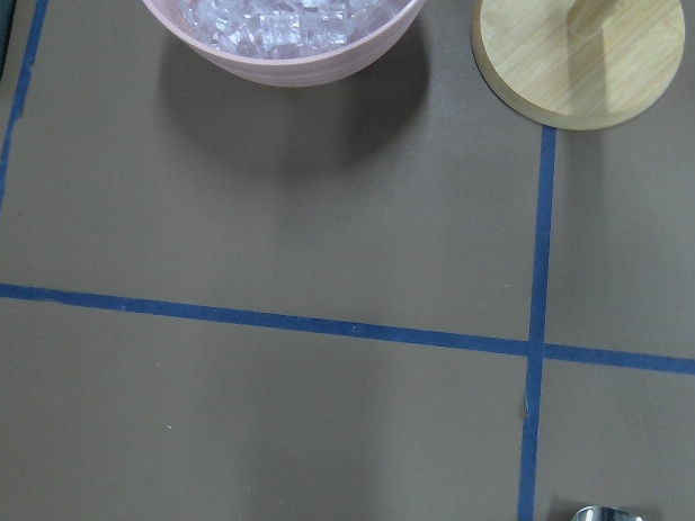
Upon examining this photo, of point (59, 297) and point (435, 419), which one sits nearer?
point (435, 419)

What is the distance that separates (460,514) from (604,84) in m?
0.31

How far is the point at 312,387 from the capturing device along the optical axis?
358 mm

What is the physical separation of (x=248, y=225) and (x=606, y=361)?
10.42 inches

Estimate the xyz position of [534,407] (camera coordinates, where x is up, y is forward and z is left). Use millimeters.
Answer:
(-99, 347, -125)

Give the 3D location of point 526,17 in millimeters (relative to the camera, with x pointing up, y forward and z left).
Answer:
(176, 374, -129)

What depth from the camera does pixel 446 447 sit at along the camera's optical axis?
1.137 ft

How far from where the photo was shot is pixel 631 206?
363mm

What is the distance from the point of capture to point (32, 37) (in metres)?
0.41

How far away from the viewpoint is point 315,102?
38.9cm

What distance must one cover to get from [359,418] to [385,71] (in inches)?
9.92

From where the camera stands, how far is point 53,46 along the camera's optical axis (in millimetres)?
410

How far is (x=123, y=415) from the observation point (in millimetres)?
363

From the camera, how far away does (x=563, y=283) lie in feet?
1.17

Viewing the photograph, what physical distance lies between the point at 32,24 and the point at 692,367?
1.810 ft

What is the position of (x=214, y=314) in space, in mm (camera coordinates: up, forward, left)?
(-38, 370, 94)

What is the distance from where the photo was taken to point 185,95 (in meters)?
0.40

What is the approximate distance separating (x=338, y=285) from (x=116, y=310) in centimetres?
16.0

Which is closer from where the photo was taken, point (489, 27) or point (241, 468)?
point (241, 468)

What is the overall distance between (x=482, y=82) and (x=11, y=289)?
37.7cm
